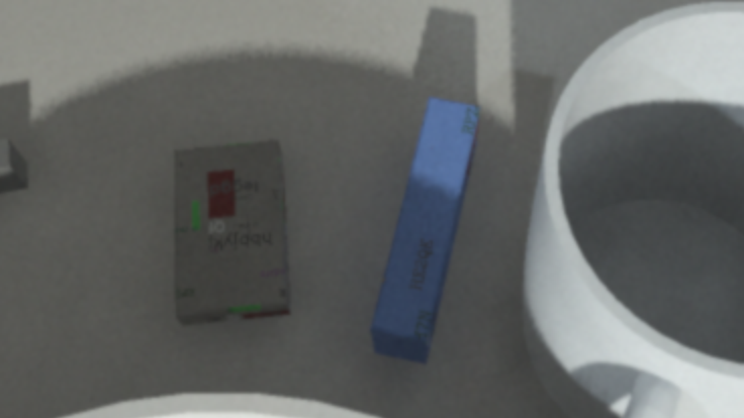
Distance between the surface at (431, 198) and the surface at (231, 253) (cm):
6.3 centimetres
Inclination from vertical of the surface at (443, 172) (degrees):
90°
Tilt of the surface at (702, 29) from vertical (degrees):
0°
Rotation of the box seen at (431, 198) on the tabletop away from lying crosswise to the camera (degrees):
76°
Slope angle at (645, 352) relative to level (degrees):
89°
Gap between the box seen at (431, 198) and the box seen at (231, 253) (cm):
2.7 centimetres
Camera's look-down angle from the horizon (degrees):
67°
